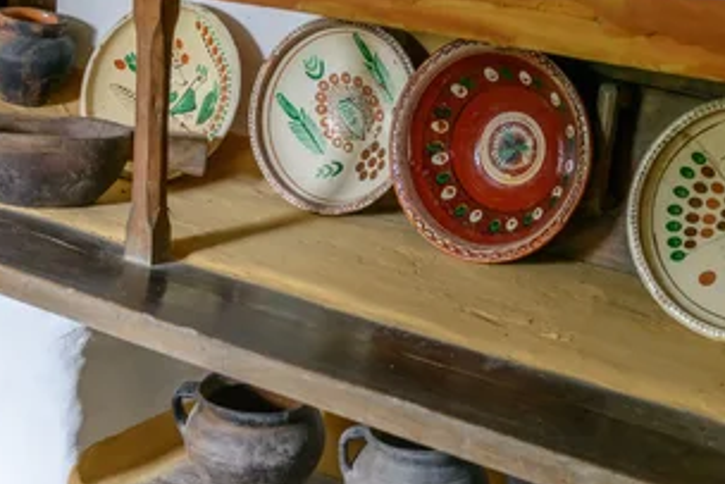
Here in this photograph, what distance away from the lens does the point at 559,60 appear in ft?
5.24

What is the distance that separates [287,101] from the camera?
1.79 metres

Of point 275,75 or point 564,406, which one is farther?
point 275,75

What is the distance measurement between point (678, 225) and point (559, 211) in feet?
0.46

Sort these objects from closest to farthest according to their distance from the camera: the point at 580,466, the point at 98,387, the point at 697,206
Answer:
the point at 580,466 < the point at 697,206 < the point at 98,387

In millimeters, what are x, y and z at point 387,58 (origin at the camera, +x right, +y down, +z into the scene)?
(32, -233, 1738)

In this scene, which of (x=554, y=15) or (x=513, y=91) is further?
(x=513, y=91)

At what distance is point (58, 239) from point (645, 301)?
0.69 metres

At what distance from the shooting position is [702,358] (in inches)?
55.8

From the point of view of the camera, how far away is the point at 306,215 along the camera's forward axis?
5.81ft

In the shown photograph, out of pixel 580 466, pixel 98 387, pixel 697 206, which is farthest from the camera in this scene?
pixel 98 387

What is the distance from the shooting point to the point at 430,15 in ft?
4.34

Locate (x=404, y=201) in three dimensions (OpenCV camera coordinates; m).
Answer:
(0.05, -0.05, 1.63)

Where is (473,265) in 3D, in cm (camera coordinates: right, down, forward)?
(13, 3, 161)

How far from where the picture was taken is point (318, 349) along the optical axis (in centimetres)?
141

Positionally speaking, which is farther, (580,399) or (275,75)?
(275,75)

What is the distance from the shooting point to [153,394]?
1885 millimetres

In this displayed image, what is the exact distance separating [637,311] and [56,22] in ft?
3.32

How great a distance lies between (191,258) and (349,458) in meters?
0.30

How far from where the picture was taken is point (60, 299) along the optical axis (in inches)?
60.2

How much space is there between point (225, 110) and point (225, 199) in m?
0.15

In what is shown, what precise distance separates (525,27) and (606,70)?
354 millimetres

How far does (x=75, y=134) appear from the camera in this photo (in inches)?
68.7
